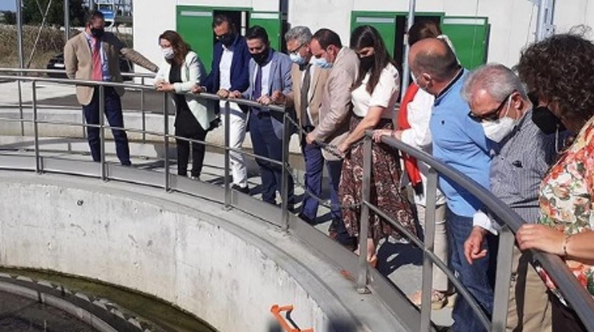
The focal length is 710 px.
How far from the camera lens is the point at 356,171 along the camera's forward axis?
4214 mm

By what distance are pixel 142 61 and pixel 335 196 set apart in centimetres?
357

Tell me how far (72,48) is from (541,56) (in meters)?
5.25

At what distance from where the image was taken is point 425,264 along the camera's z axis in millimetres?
3135

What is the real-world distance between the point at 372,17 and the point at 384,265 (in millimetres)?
11070

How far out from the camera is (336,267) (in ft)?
14.3

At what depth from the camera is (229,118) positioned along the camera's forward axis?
5.42 m

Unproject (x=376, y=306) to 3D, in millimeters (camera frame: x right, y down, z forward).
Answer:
(418, 744, 3768)

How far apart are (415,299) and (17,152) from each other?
4.84 metres

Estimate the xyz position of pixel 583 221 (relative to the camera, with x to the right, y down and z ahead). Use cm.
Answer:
(90, 17, 225)

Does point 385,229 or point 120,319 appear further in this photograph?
point 120,319

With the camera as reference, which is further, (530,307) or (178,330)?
(178,330)

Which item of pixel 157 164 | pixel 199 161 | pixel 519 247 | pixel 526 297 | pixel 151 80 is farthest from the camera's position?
pixel 151 80

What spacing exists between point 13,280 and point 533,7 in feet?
38.6

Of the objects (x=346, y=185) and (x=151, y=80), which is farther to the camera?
(x=151, y=80)

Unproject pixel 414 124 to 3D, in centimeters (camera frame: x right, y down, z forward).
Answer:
(64, -22, 386)

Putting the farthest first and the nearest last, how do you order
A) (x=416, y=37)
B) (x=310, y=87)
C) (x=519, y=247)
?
(x=310, y=87) → (x=416, y=37) → (x=519, y=247)

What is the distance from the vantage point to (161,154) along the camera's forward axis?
26.7 feet

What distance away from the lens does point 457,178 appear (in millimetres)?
2666

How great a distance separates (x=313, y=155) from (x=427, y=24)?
1.47 metres

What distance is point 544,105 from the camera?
2.51 m

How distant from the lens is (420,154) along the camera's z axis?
3.07m

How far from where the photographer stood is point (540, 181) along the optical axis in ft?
9.08
